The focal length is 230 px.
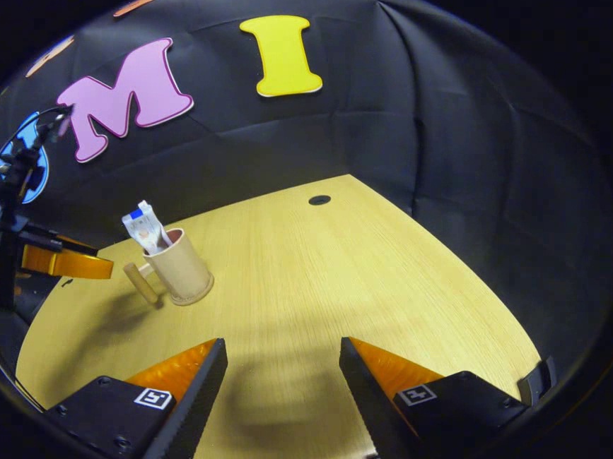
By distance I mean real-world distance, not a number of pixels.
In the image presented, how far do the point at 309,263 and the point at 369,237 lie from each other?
0.116m

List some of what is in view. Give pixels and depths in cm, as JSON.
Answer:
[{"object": "cup", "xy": [182, 269], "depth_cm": 28.6}, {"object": "desktop", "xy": [314, 281], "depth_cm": 30.9}, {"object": "toothpaste tube", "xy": [143, 228], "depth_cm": 24.1}]

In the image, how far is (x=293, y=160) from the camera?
58.6cm

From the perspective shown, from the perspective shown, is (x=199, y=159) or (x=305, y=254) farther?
(x=199, y=159)

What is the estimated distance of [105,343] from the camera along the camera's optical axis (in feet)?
0.722

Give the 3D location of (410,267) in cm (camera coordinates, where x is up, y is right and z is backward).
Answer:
(-5.7, 15.0, -29.6)

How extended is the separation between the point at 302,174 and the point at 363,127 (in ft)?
0.766

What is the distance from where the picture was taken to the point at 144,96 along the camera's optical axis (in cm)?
33.9

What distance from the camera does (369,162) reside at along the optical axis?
63.8 centimetres

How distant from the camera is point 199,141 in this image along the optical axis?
1.554 ft

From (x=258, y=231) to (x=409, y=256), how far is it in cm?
29.4

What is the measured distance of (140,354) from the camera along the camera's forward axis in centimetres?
21.1

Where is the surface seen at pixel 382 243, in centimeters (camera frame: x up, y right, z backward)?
(-2.5, 12.5, -35.4)

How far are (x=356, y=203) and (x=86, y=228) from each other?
831 millimetres

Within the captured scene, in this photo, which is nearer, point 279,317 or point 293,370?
point 293,370

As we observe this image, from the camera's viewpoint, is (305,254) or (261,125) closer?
(305,254)

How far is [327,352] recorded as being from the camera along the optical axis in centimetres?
20.9

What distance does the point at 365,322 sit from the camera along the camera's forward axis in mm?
234
